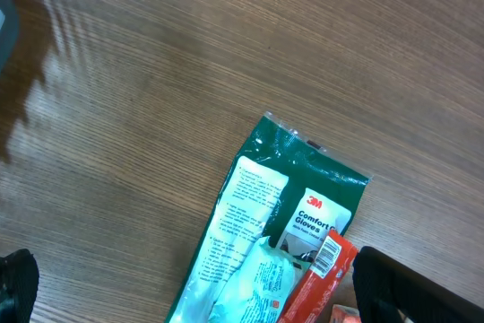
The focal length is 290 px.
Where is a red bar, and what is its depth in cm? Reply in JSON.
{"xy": [318, 278], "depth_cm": 23.9}
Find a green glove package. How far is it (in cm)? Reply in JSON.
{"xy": [273, 233], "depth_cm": 27.2}
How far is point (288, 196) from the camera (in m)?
0.271
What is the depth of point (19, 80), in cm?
24.7
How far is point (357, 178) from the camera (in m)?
0.290
